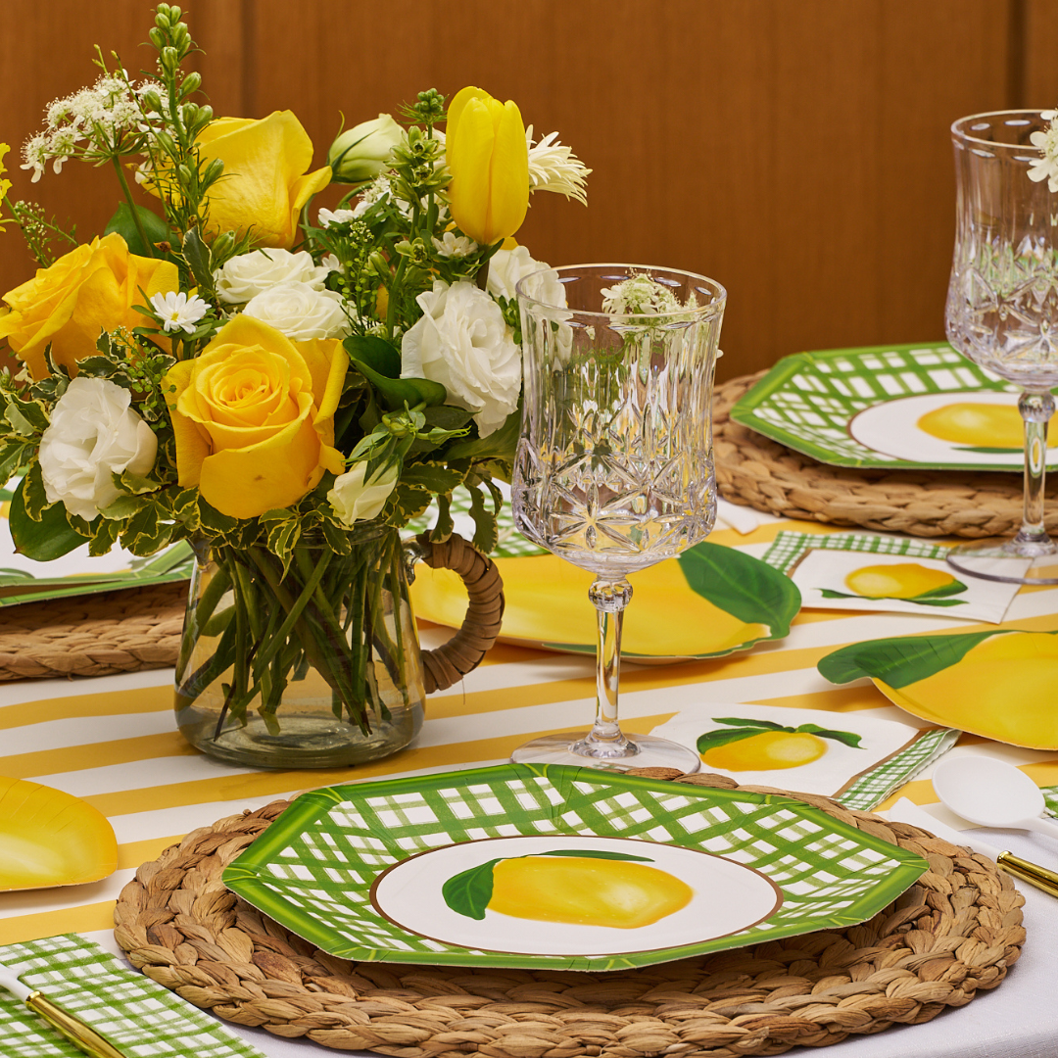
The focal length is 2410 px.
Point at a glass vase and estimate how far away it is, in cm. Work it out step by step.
Location: (301, 653)
Opposite edges: (175, 690), (412, 622)
Apparent size = √((412 − 175)² + (690 − 622)²) = 247 px
Actual size ≈ 10.6 cm
Depth = focal length × actual size / apparent size = 2410 × 10.6 / 247 = 103.4 cm
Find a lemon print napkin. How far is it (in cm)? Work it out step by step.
Location: (885, 577)
Opposite edges: (764, 555), (1012, 598)
Apparent size = √((1012 − 764)² + (598 − 555)²) = 252 px
Actual size ≈ 13.3 cm
Depth = focal length × actual size / apparent size = 2410 × 13.3 / 252 = 127.2 cm
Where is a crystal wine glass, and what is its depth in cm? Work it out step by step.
Location: (617, 455)
Opposite edges: (604, 764), (621, 264)
Apparent size = √((621 − 604)² + (764 − 264)²) = 500 px
Actual size ≈ 20.6 cm
Depth = focal length × actual size / apparent size = 2410 × 20.6 / 500 = 99.3 cm
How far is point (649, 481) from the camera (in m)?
0.995
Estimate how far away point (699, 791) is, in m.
0.961
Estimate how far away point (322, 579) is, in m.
1.025
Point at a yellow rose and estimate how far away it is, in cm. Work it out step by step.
Location: (256, 417)
Opposite edges: (224, 512), (283, 336)
Apparent size = √((283 − 224)² + (512 − 336)²) = 186 px
Actual size ≈ 7.3 cm
Depth = focal length × actual size / apparent size = 2410 × 7.3 / 186 = 94.6 cm
